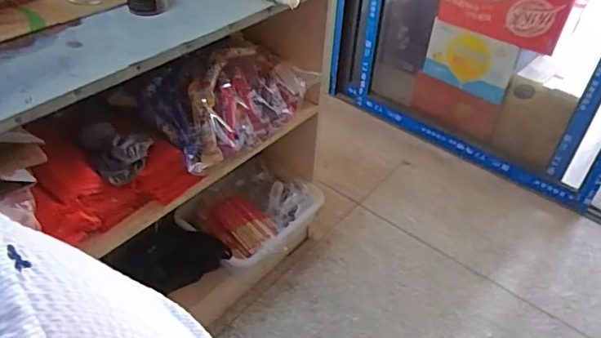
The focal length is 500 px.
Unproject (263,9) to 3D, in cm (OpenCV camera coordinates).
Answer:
(-6.3, -27.2, 85.0)

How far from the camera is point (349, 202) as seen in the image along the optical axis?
1604 mm

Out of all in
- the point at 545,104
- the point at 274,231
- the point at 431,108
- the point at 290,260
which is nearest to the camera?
the point at 274,231

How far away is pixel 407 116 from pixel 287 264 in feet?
2.654

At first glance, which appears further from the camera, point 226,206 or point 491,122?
point 491,122

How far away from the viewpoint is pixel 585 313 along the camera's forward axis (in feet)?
4.385

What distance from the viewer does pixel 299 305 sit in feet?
4.331

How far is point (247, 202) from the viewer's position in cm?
124.8

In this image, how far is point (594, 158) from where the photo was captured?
5.126 feet

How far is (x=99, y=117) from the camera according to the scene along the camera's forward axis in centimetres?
97.0

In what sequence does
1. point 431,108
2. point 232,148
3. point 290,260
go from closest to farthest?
1. point 232,148
2. point 290,260
3. point 431,108

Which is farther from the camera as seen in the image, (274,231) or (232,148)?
(274,231)

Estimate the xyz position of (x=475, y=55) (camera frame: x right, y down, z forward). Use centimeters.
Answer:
(59.3, -38.6, 168.8)

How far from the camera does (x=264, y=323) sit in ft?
4.207

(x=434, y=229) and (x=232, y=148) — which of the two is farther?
(x=434, y=229)

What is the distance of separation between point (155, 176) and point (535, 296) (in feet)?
3.540

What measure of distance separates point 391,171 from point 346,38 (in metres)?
0.637

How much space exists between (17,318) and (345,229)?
4.622 ft

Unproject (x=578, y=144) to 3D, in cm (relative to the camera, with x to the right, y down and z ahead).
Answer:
(87.7, -7.9, 157.2)

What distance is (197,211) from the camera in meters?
1.219

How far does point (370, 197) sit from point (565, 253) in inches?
23.51

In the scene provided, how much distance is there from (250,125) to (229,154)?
0.088 meters

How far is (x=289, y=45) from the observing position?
108.7 cm
